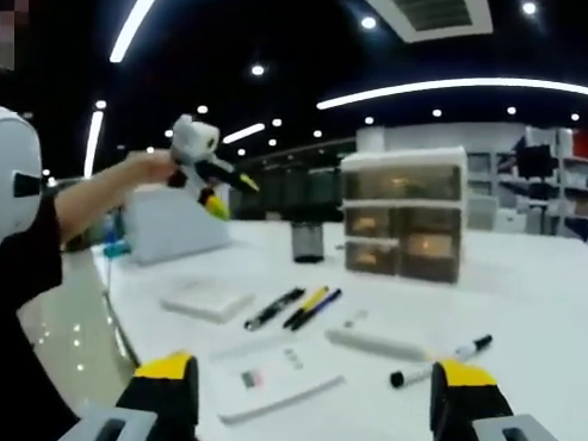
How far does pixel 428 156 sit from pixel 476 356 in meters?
0.31

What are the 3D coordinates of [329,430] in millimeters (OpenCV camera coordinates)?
(21, 146, 130)

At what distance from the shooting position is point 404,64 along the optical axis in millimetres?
2910

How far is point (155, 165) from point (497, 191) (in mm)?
5197

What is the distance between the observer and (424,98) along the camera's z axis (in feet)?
13.46

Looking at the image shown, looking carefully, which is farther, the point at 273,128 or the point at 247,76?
the point at 273,128

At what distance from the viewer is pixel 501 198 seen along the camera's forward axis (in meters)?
3.56

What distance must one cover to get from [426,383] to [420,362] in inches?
1.16

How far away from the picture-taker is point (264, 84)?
3701 mm

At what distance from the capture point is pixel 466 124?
4.12m

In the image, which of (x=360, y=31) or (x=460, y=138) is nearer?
(x=360, y=31)

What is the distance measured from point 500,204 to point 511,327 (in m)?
4.95

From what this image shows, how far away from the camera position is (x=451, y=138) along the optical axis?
4.38m

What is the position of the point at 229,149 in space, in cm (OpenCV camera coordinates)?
(-157.2, -172.7, 584.1)

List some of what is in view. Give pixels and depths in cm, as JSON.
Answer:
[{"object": "printed card", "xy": [271, 378], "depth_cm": 18.4}, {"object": "pens", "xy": [305, 306], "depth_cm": 34.3}, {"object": "notepad", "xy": [210, 299], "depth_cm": 36.3}, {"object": "marker", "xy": [414, 374], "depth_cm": 16.7}, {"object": "white storage box", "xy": [178, 223], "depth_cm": 76.1}]

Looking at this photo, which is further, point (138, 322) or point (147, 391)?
point (138, 322)

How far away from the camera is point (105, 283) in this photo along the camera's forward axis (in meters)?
0.52

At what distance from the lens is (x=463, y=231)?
35.4 cm
